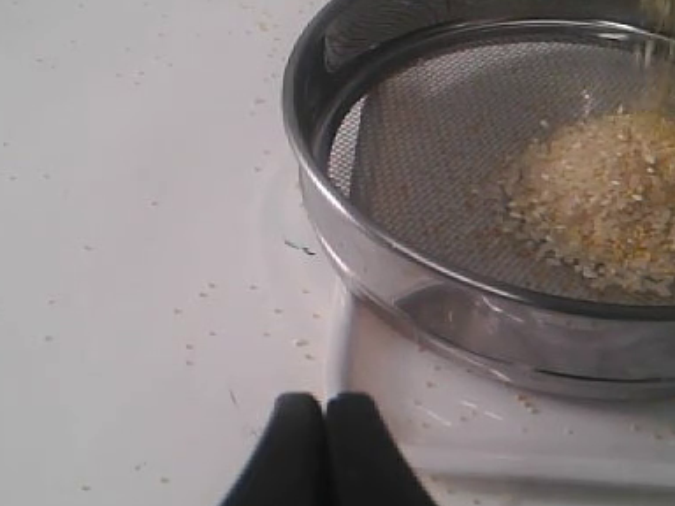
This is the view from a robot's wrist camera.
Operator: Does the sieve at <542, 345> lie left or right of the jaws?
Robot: Right, as far as I can tell.
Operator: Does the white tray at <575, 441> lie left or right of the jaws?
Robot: Right, as far as I can tell.
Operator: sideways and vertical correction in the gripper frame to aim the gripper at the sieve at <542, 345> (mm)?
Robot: Go 63 mm right and 45 mm down.
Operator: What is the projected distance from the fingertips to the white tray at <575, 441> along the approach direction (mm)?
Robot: 119 mm.
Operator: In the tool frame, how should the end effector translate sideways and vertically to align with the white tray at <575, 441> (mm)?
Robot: Go 77 mm right and 79 mm down.
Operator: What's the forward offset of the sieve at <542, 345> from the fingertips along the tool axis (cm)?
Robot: I'd say 11.5 cm.
